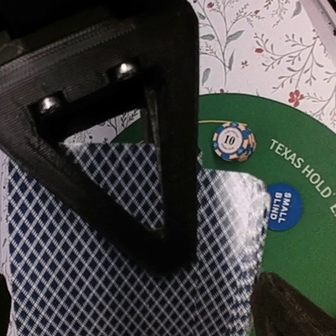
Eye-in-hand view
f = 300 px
How much should the hand move in the plane perpendicular to the gripper's axis to point right at the cards seen at column 116, row 287?
0.5 centimetres left and 0.7 centimetres up.

